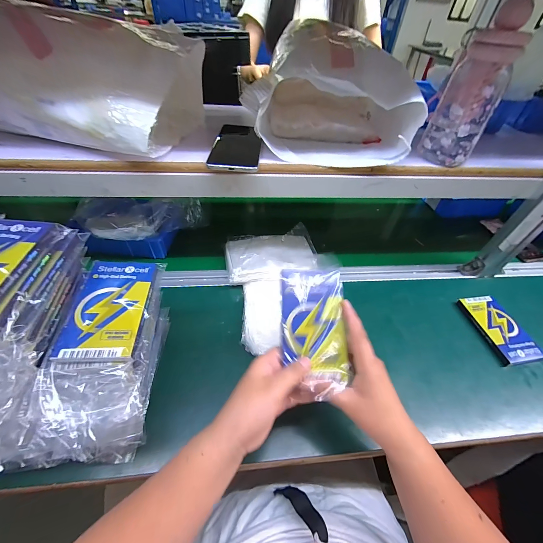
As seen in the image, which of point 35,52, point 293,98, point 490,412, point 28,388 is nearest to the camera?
point 28,388

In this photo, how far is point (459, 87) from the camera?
37.9 cm

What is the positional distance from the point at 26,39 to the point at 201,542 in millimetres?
665

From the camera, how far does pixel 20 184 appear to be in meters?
0.37

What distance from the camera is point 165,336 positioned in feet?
1.41

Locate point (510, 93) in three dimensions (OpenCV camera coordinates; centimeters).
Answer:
(46.6, -34.8, 50.7)

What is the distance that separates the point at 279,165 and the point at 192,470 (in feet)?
1.29

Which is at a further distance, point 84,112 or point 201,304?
point 201,304

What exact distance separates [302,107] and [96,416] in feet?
2.04

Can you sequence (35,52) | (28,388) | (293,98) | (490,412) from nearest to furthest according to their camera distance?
(28,388), (35,52), (490,412), (293,98)

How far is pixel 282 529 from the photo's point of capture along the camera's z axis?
314 millimetres

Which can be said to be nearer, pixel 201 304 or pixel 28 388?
pixel 28 388

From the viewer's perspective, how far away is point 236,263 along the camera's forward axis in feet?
1.66

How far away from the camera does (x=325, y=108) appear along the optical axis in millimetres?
548

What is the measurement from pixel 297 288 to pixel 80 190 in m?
0.36

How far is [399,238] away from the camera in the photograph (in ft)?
3.19

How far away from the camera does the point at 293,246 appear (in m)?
0.58

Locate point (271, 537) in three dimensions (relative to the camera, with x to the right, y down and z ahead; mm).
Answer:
(1, 314, 306)

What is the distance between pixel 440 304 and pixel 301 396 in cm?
38.4

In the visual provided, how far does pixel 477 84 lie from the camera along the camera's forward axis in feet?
1.20

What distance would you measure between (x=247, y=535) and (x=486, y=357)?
0.46 meters

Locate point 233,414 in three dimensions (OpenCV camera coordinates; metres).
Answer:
(-0.037, 0.138, 0.250)

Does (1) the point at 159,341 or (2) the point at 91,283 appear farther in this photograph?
(1) the point at 159,341
